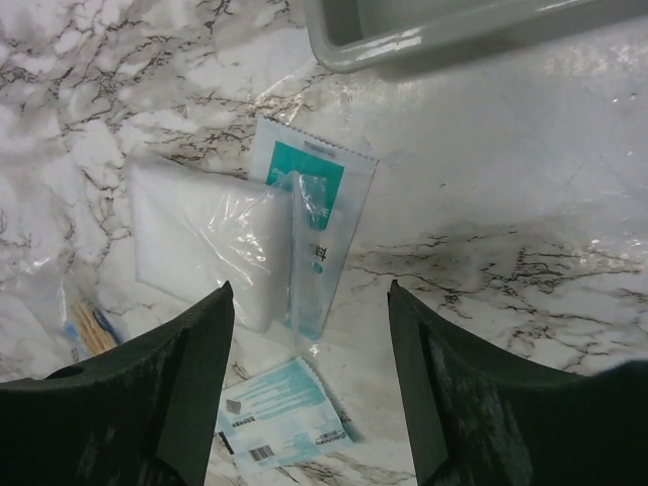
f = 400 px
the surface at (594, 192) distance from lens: 13.9 centimetres
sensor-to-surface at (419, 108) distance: 15.4 centimetres
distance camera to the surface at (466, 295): 16.9 centimetres
